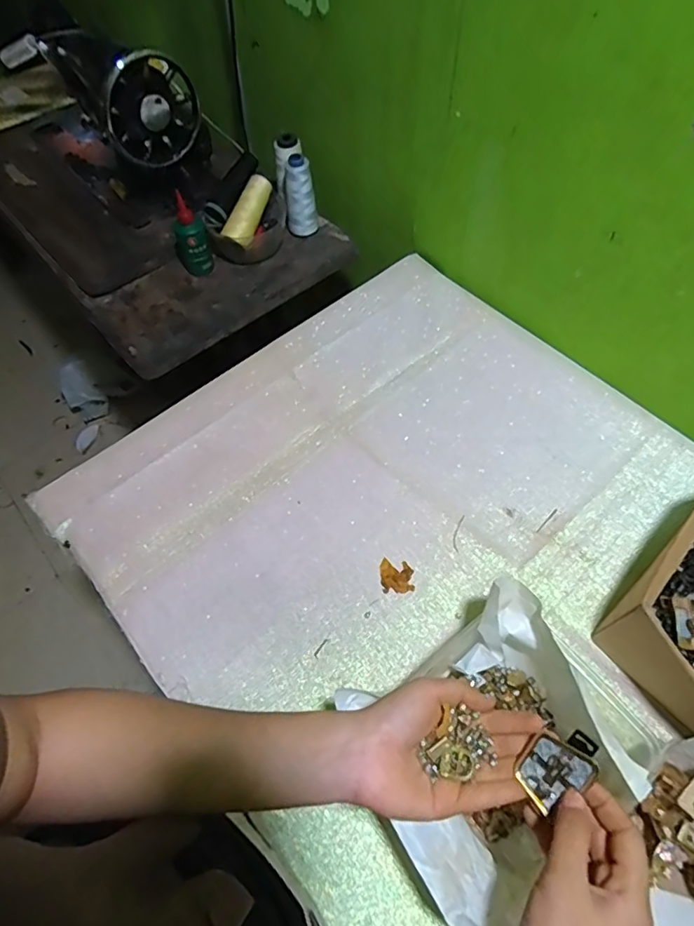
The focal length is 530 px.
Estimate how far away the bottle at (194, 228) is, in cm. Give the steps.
Opposite edges: (177, 189), (198, 277)
Real size ~ 12.9 cm
Size in pixels = sqrt((198 - 177)**2 + (277 - 189)**2) = 90 px
Distance from the camera = focal length * real size / size in pixels = 530 * 12.9 / 90 = 76.0 cm
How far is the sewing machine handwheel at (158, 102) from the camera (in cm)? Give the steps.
Opposite edges: (152, 50), (152, 170)
Real size ~ 16.2 cm
Size in pixels = 170 - 50 = 120 px
Distance from the camera = focal length * real size / size in pixels = 530 * 16.2 / 120 = 71.5 cm
